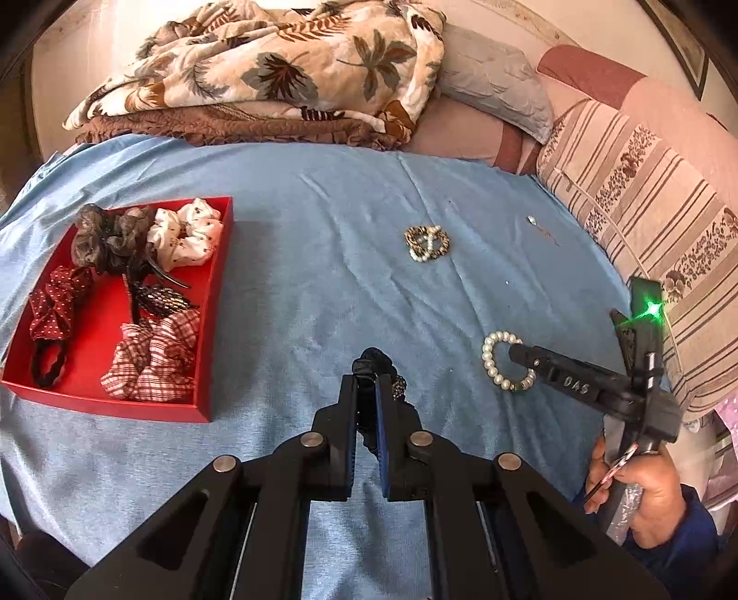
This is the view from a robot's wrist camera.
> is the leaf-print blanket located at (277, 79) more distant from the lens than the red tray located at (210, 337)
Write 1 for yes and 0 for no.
1
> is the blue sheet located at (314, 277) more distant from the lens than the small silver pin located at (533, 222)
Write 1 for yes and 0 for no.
0
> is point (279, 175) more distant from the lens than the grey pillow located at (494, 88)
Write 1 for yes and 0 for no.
0
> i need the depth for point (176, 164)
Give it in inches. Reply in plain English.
From the lens, point (176, 164) is about 14.0 inches away.
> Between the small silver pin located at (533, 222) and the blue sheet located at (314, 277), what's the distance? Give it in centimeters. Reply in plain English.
The vector from the small silver pin located at (533, 222) to the blue sheet located at (314, 277) has a length of 44.4 centimeters.
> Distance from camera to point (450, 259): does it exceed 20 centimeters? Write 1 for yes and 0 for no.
1
